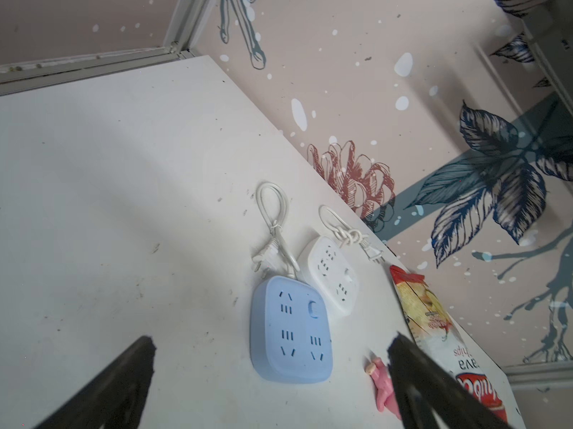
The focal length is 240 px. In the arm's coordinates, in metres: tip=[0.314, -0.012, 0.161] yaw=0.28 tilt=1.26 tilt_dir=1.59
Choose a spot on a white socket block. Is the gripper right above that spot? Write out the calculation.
White socket block: pixel (332, 278)
Where the gripper would land: (143, 388)
Error right in the image ≈ 0.209 m
Error up in the image ≈ 0.130 m
Image right, in the arm's axes = (cos(yaw), sin(yaw)) = (cos(0.28), sin(0.28)) = (0.961, 0.276)
Image up, in the arm's axes = (-sin(yaw), cos(yaw)) = (-0.276, 0.961)
Move = error right × image right + error up × image up = 0.209 × (0.961, 0.276) + 0.130 × (-0.276, 0.961) = (0.165, 0.183) m
New position = tip + move = (0.314, -0.012) + (0.165, 0.183) = (0.479, 0.171) m
Length of the move = √(0.165² + 0.183²) = 0.246 m
Lined up (within 0.02 m)? 0.246 ≥ 0.02, so no
